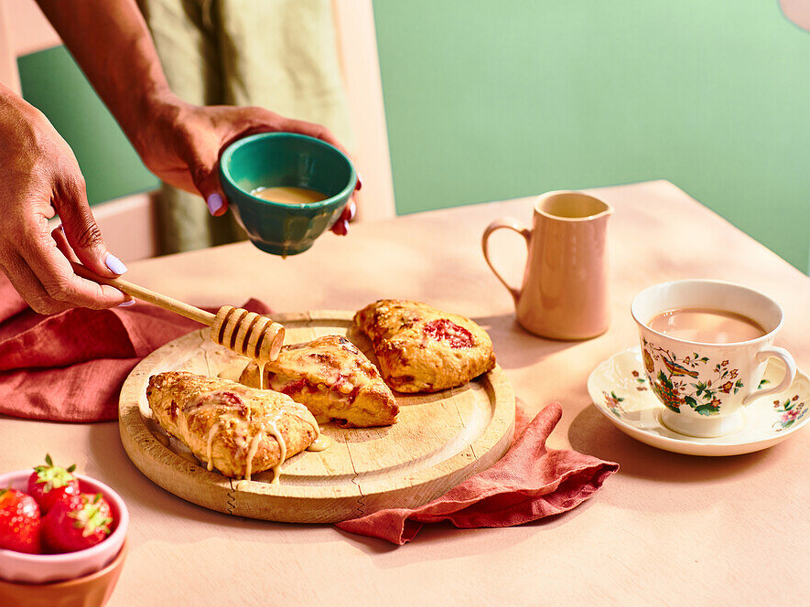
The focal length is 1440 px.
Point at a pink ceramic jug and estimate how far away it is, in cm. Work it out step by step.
Position in the image: (561, 267)
Edge pixels: (559, 191), (564, 339)
Size in pixels = √((564 − 559)² + (339 − 191)²) = 148 px
Physical size ≈ 11.0 cm
Depth = focal length × physical size / size in pixels = 1440 × 11.0 / 148 = 107.0 cm
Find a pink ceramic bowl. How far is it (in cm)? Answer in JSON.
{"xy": [40, 560], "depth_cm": 72.9}
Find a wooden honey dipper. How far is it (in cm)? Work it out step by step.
Position in the image: (221, 323)
Edge pixels: (72, 267), (282, 347)
Size in pixels = √((282 − 72)² + (347 − 267)²) = 225 px
Physical size ≈ 14.8 cm
Depth = focal length × physical size / size in pixels = 1440 × 14.8 / 225 = 94.7 cm
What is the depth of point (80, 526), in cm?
73.9
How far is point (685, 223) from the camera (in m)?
1.283
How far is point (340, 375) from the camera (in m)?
0.955
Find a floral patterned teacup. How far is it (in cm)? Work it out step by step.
Position in the image: (708, 367)
Edge pixels: (690, 280), (725, 432)
Size in pixels = √((725 − 690)² + (432 − 280)²) = 156 px
Physical size ≈ 10.0 cm
Depth = focal length × physical size / size in pixels = 1440 × 10.0 / 156 = 92.3 cm
